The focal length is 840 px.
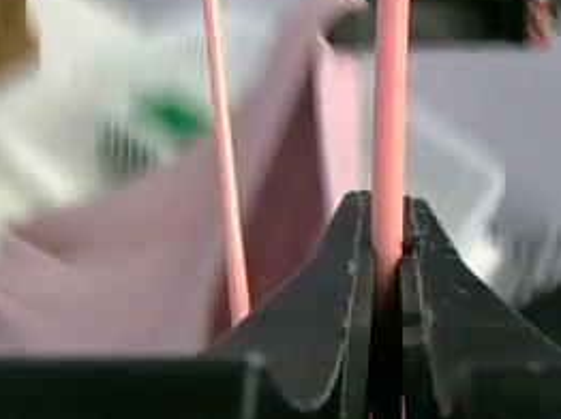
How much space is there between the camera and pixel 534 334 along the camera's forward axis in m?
0.09

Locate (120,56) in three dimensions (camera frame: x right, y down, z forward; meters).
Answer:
(-0.139, -0.137, 0.757)

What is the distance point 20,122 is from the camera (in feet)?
2.58

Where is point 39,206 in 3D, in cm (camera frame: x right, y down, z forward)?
(-19.5, -0.5, 72.7)

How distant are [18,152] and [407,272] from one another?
0.68m

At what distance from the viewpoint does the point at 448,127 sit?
95.3 cm

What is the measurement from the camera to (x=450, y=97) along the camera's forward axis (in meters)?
0.93

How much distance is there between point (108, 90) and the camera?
754mm

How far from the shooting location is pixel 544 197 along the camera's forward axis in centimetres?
93.5

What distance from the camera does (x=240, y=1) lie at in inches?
40.01

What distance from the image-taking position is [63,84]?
85.9 centimetres

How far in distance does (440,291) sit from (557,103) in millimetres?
835

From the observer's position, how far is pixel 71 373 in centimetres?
3.7

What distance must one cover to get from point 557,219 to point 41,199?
0.56 meters

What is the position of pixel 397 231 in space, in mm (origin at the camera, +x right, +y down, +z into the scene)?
(17, 3, 122)
